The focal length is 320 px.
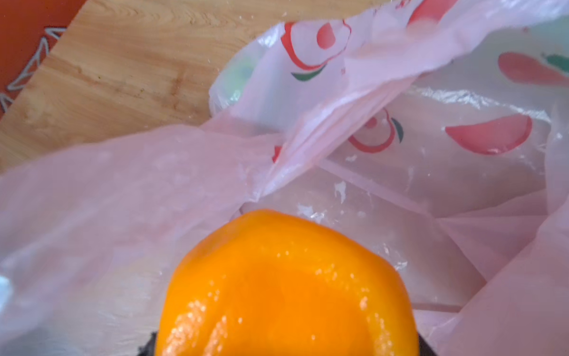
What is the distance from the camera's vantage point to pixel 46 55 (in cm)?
58.1

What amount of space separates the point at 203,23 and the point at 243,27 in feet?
0.240

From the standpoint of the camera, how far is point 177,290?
0.233 feet

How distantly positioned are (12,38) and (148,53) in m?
0.290

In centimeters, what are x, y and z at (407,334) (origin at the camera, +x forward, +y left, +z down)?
(6.8, -2.5, 3.0)

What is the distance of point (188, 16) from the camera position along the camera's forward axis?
0.470 meters

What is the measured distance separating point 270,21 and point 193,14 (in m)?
0.139

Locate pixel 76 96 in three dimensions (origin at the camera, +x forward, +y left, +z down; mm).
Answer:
(502, 329, -122)

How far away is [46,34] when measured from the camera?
0.589 metres

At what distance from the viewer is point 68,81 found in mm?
527

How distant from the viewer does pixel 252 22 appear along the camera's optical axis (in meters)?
0.416

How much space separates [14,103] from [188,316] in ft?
2.249

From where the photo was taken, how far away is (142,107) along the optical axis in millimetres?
435

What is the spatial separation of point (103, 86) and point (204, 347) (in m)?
0.519

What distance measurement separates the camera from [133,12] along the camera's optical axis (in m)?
0.529

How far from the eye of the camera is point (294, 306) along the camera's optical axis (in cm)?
7.1

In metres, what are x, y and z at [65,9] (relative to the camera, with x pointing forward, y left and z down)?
(0.600, 0.423, -0.304)
